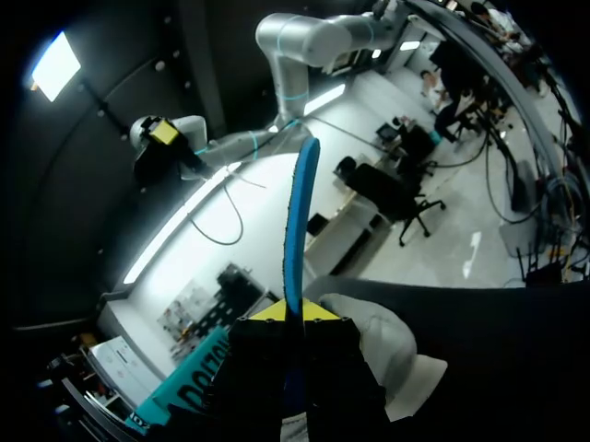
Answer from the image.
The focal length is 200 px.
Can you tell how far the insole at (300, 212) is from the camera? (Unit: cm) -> Estimated at 9.9 cm.
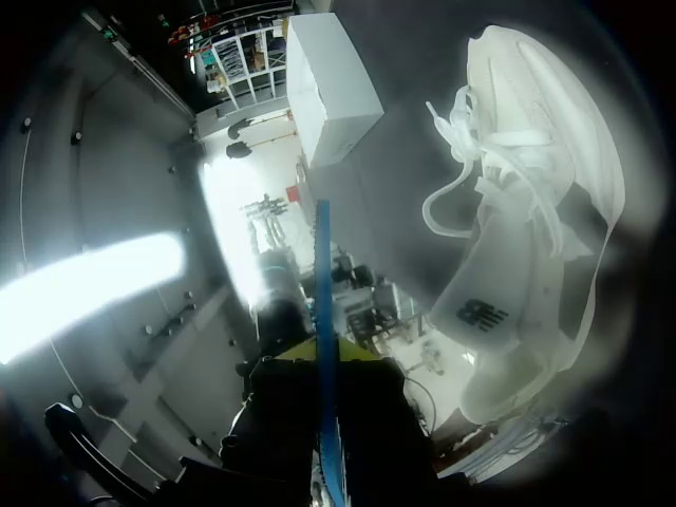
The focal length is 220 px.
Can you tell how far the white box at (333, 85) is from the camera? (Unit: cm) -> Estimated at 28.7 cm.
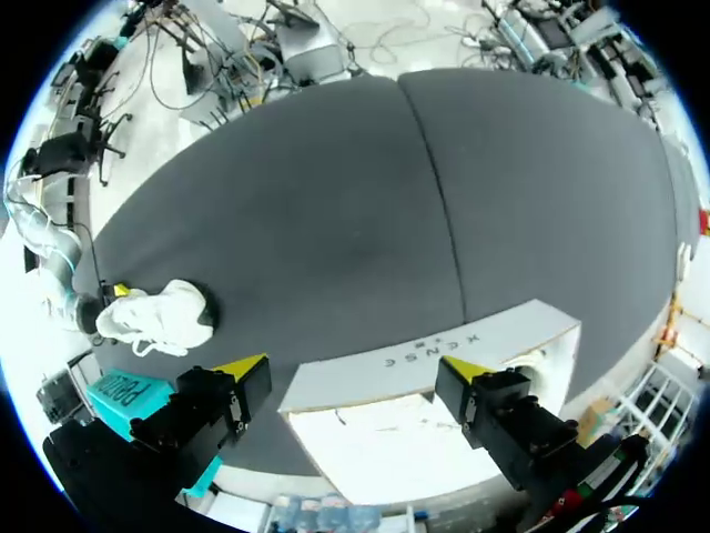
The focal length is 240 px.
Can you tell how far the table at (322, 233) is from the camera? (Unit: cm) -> Estimated at 28.3 cm.
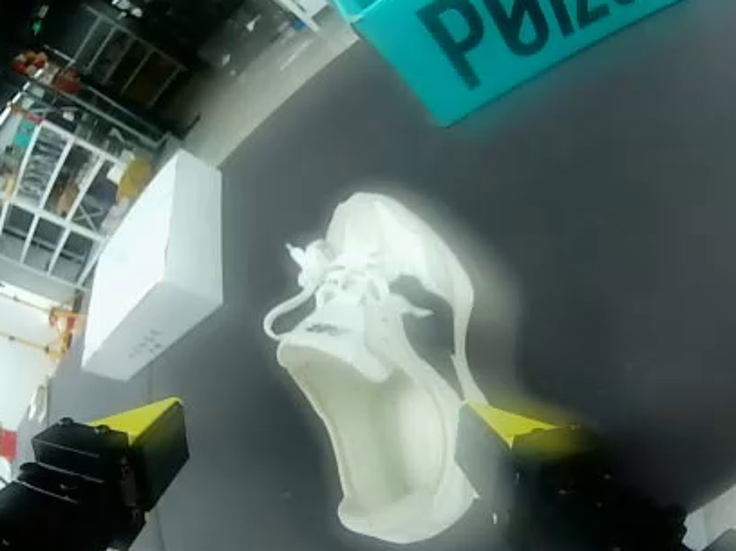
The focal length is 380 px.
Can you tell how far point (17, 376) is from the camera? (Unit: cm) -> Estimated at 270.9 cm.
